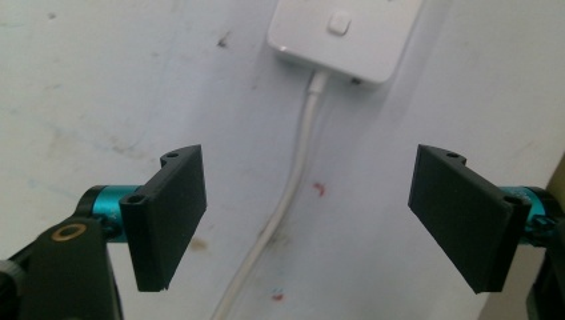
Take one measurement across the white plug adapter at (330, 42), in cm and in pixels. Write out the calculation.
Real span: about 8.5 cm
Edge pixels: (269, 42), (404, 42)
Span in pixels = 404 - 269 = 135 px
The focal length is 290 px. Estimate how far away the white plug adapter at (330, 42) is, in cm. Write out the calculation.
Depth = focal length * real span / span in pixels = 290 * 8.5 / 135 = 18.3 cm
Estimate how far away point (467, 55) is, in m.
0.201
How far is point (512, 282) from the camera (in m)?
0.205
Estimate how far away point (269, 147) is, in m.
0.225
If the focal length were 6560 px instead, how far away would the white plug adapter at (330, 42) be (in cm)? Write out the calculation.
Depth = focal length * real span / span in pixels = 6560 * 8.5 / 135 = 413.0 cm
